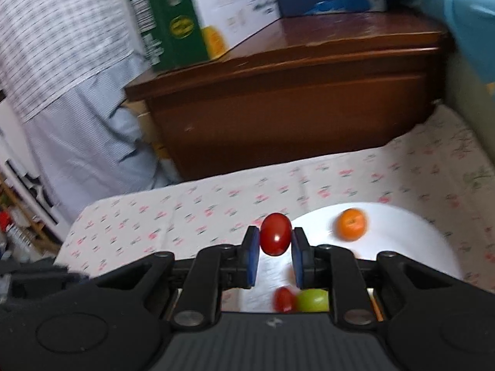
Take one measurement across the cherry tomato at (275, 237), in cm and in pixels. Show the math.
Real span ≈ 2.2 cm
Endpoints: (275, 212), (275, 256)
Span in pixels = 256 - 212 = 44 px
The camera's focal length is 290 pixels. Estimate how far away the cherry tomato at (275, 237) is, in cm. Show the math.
Depth = focal length × real span / span in pixels = 290 × 2.2 / 44 = 14.5 cm
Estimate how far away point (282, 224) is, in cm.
14.1
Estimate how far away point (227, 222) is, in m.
0.358
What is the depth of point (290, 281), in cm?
26.9
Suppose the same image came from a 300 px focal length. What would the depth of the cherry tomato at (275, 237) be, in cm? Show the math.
Depth = focal length × real span / span in pixels = 300 × 2.2 / 44 = 15.0 cm
